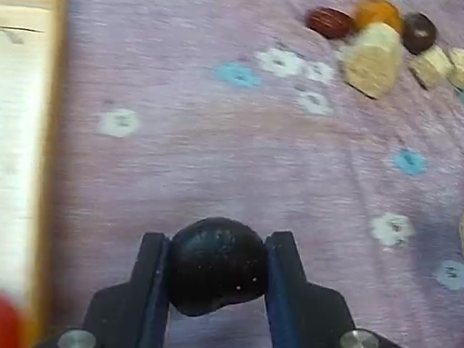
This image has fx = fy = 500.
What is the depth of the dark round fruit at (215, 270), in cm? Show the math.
Real span: about 2.1 cm
Opposite edges: (201, 220), (226, 306)
Span in pixels = sqrt((226 - 201)^2 + (306 - 220)^2) = 90 px
Depth = focal length * real span / span in pixels = 500 * 2.1 / 90 = 11.7 cm
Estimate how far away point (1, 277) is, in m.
0.176
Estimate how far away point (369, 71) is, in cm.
27.0
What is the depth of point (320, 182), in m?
0.237
